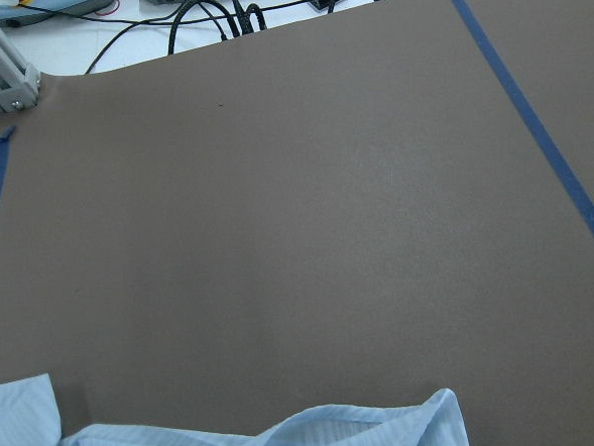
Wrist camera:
| the surface at (8, 340) depth (m) | 0.300 |
| the surface at (244, 411) / the surface at (285, 299) distance (m) | 0.066 |
| the surface at (115, 53) depth from viewpoint (m) | 0.608 |
